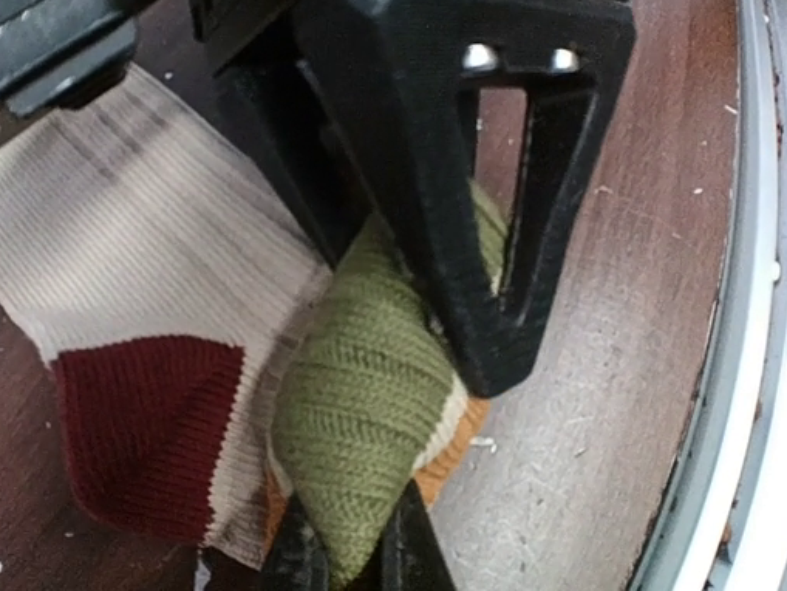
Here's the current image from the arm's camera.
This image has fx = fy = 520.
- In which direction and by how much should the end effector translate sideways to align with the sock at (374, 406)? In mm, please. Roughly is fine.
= right 3
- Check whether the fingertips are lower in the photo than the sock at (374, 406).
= yes
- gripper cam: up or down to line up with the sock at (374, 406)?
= up
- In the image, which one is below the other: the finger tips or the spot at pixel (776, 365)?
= the finger tips
